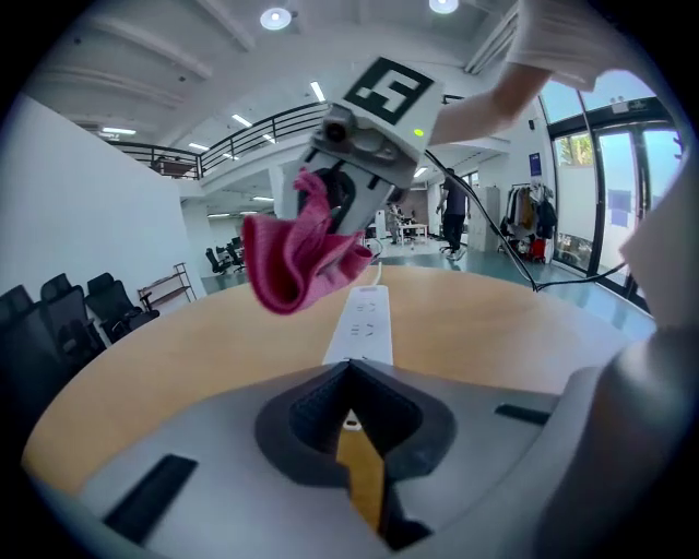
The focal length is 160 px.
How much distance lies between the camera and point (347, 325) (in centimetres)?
22.7

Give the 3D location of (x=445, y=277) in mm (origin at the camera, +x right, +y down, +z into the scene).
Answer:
(211, -7, 330)

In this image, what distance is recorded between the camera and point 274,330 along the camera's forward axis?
0.770 feet

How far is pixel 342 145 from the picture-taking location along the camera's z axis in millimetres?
127

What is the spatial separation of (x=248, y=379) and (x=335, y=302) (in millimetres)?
184

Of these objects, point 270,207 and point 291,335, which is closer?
point 291,335

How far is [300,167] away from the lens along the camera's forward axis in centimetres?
14.5

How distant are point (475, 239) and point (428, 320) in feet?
17.047

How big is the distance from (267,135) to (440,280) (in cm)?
490.4

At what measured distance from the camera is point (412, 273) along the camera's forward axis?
1.264 ft

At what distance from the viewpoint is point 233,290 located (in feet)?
1.418

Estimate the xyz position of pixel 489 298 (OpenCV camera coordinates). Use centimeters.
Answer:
(23.6, 3.0, 22.6)

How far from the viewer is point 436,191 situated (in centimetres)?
479.9

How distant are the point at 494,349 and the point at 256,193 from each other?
640.4cm

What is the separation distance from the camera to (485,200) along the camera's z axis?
10.476 ft

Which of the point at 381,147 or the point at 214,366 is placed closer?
the point at 381,147

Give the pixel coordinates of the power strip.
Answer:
(363,319)

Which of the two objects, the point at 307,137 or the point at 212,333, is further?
the point at 307,137
